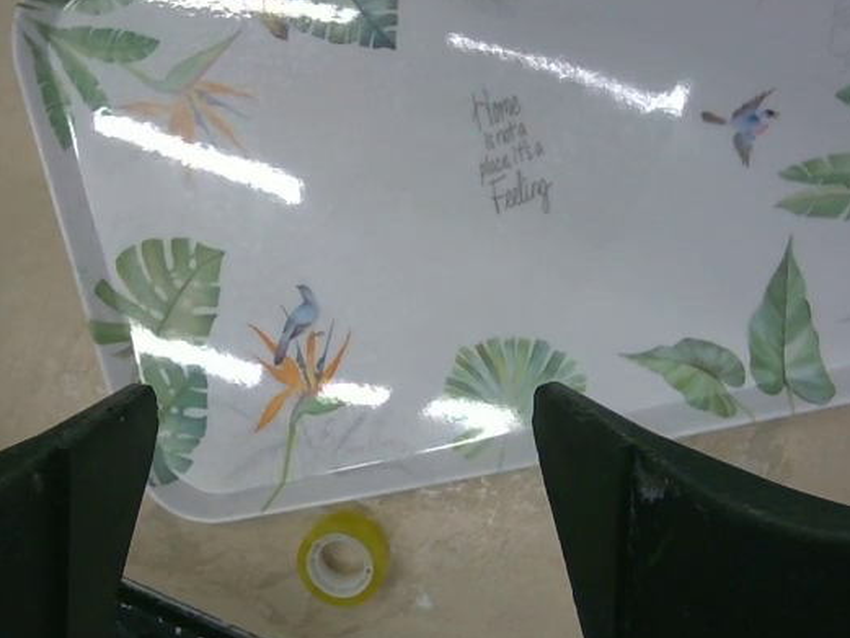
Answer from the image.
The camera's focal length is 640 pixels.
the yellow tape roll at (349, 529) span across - 2 in
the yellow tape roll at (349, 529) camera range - 13 in
